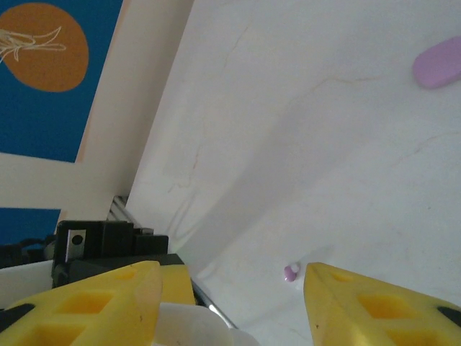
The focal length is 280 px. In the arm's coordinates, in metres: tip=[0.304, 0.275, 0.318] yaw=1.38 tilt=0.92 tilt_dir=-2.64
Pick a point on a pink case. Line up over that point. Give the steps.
Pink case: pixel (438, 63)
Spot straight below the gripper: (401, 242)
Offset right in the picture ~ 0.057 m
Offset up in the picture ~ 0.189 m
Picture right, in the arm's axes = (cos(yaw), sin(yaw)) = (cos(1.38), sin(1.38)) = (0.190, 0.982)
Picture up, in the arm's axes = (-sin(yaw), cos(yaw)) = (-0.982, 0.190)
Move = offset right * picture right + offset up * picture up = 0.057 * (0.190, 0.982) + 0.189 * (-0.982, 0.190) = (-0.175, 0.092) m
New position = tip + move = (0.304, 0.275) + (-0.175, 0.092) = (0.129, 0.367) m
Distance to move = sqrt((-0.175)**2 + 0.092**2) = 0.198 m
Lined up to begin with (within 0.02 m)? 0.198 >= 0.02, so no
